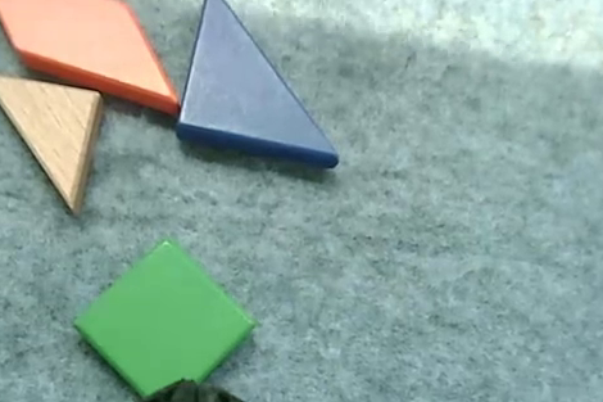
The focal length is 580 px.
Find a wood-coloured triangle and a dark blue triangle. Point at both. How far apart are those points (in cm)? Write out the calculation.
Wood-coloured triangle: pixel (57, 126), depth: about 16.4 cm
Dark blue triangle: pixel (241, 95), depth: about 16.9 cm
Offset in the image plane: about 5.3 cm
Depth offset = 16.9 - 16.4 = 0.5 cm
Total distance = sqrt(offset in the image plane^2 + depth offset^2) = sqrt(5.3^2 + 0.5^2) = 5.3 cm
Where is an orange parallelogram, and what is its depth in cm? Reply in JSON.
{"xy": [82, 37], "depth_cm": 16.9}
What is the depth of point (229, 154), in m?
0.175
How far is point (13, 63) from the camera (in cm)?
17.5
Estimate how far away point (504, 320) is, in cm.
17.4
